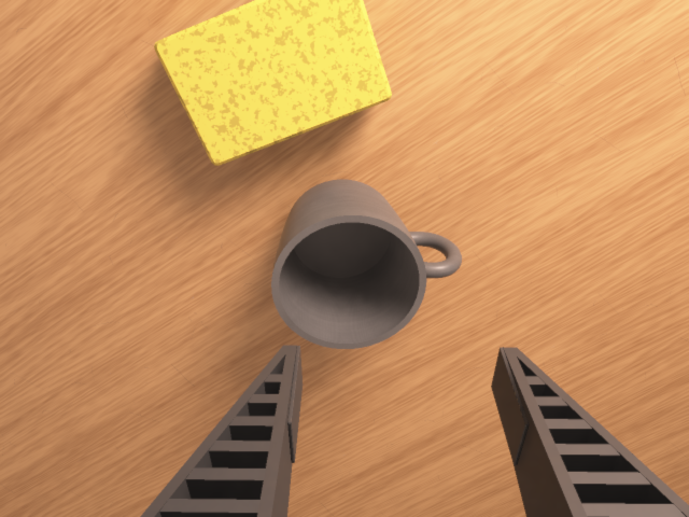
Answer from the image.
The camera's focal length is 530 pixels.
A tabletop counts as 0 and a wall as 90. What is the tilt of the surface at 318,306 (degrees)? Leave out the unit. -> 85
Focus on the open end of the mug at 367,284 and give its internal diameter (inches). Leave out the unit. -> 3.2
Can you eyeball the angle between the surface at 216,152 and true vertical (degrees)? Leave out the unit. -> 89
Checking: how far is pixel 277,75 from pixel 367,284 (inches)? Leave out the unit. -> 6.1
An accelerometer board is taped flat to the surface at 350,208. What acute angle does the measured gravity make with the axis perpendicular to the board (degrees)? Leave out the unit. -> 88
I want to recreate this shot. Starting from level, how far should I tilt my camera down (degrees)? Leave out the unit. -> 62
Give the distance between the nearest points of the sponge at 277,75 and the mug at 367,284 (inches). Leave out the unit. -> 1.6
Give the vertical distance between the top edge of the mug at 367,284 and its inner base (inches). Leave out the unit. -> 2.8
